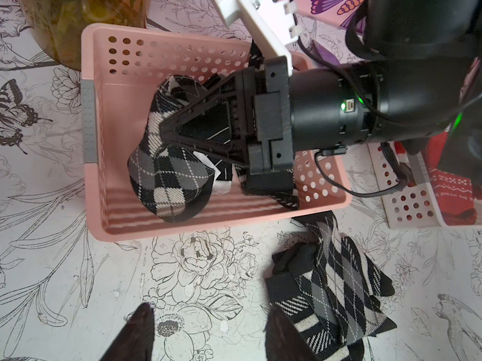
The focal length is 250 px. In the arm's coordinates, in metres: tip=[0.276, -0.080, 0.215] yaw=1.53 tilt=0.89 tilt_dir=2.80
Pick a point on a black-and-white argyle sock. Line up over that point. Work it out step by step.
Black-and-white argyle sock: pixel (168, 182)
Spot straight below the gripper: (148, 293)
Gap right in the picture ~ -0.001 m
Gap up in the picture ~ 0.089 m
Picture right, in the arm's axes = (cos(yaw), sin(yaw)) = (cos(1.53), sin(1.53)) = (0.041, 0.999)
Picture up, in the arm's axes = (-sin(yaw), cos(yaw)) = (-0.999, 0.041)
Move = gap right * picture right + gap up * picture up = -0.001 * (0.041, 0.999) + 0.089 * (-0.999, 0.041) = (-0.089, 0.003) m
New position = tip + move = (0.276, -0.080) + (-0.089, 0.003) = (0.187, -0.077) m
Length of the move = sqrt((-0.089)**2 + 0.003**2) = 0.089 m
Lined up before moving (within 0.02 m)? 0.089 >= 0.02, so no
